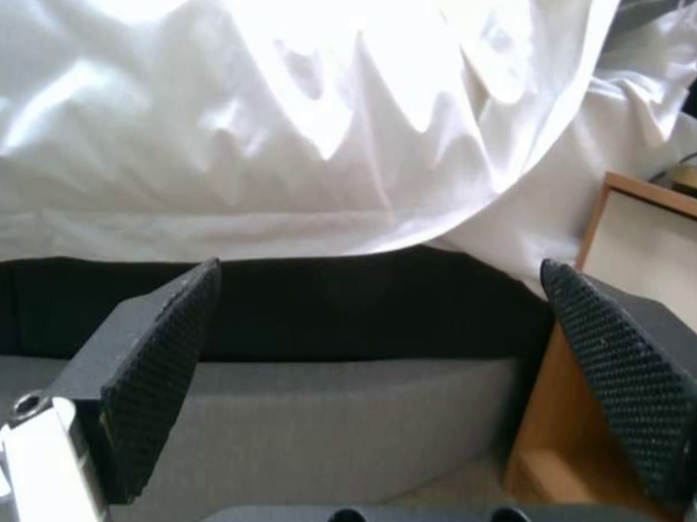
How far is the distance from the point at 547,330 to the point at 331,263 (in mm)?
391

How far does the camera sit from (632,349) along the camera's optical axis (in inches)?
3.25

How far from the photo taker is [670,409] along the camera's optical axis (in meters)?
0.073

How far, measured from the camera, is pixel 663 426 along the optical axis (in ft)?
0.245

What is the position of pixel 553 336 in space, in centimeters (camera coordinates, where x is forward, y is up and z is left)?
(56.4, -8.8, -32.0)

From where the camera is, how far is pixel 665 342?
78 mm

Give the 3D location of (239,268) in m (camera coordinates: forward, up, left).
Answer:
(0.371, -0.006, 0.110)

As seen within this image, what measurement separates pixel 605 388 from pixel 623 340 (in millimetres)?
12

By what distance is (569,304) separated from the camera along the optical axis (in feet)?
0.347

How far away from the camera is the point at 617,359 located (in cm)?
8.7

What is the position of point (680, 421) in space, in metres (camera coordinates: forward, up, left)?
(0.071, -0.024, -0.066)

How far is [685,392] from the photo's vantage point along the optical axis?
7.0 cm

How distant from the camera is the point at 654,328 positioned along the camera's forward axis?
0.082m

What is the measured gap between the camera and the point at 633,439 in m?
0.082
